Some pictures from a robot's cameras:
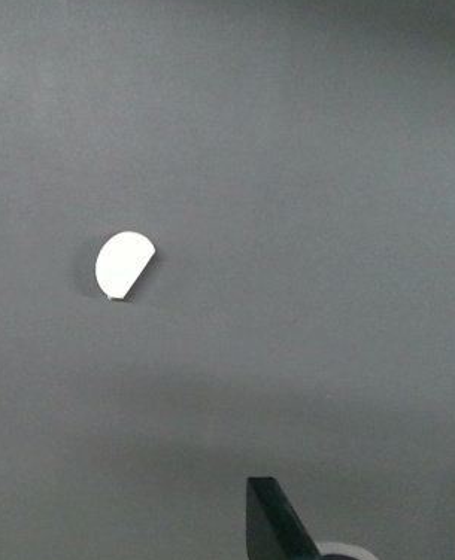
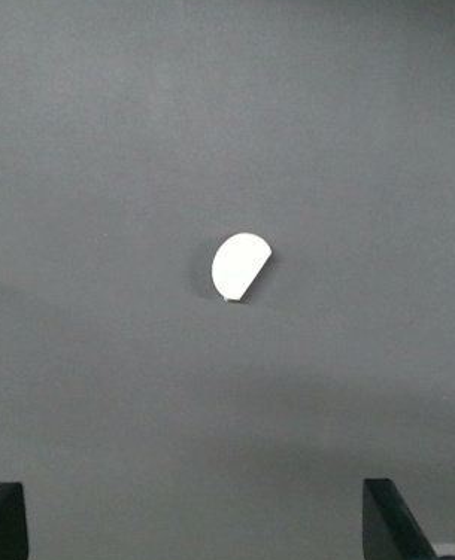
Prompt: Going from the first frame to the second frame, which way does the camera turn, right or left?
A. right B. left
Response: B

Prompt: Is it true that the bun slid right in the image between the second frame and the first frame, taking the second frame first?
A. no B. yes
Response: A

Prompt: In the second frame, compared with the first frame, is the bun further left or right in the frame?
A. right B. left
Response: A

